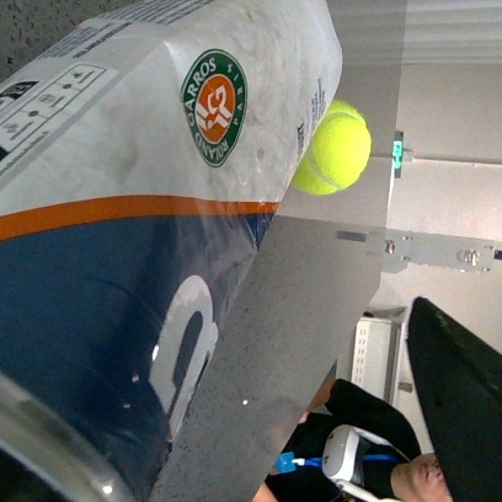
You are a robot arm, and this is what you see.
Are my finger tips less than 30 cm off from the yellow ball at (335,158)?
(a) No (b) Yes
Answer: b
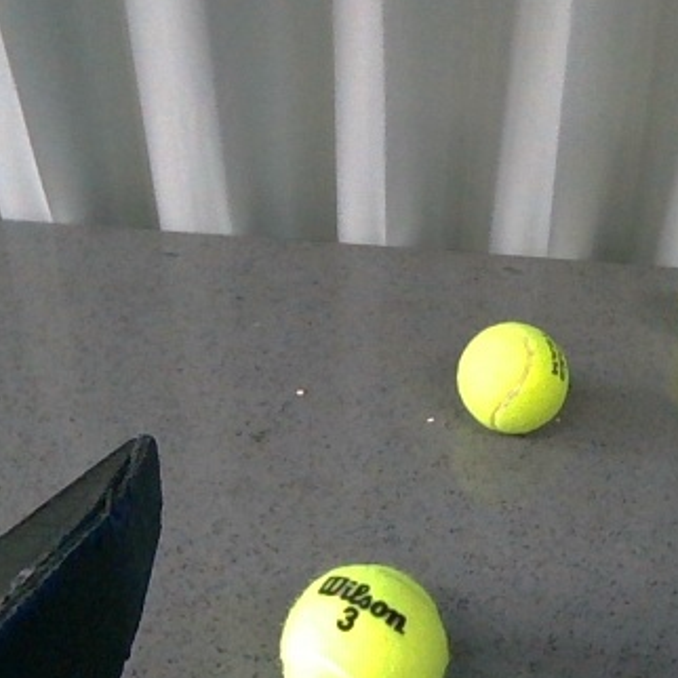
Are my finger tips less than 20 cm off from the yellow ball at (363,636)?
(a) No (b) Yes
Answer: a
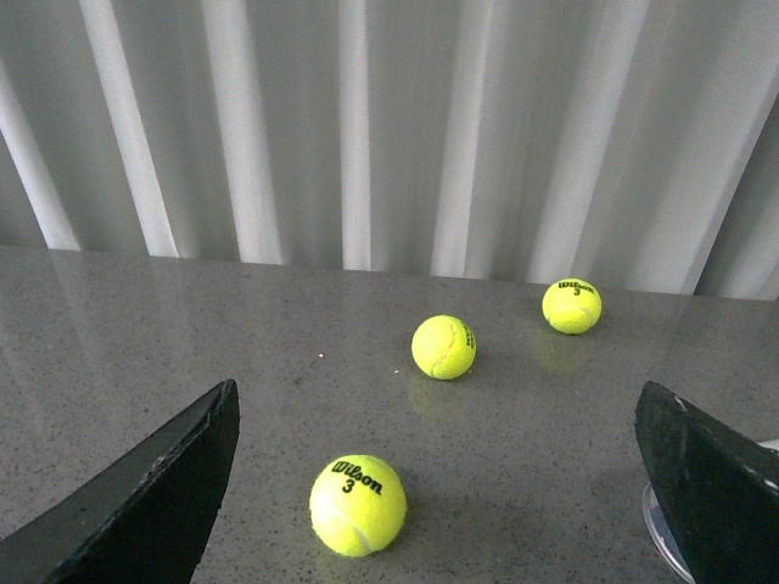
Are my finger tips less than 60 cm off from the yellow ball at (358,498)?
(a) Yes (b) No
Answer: a
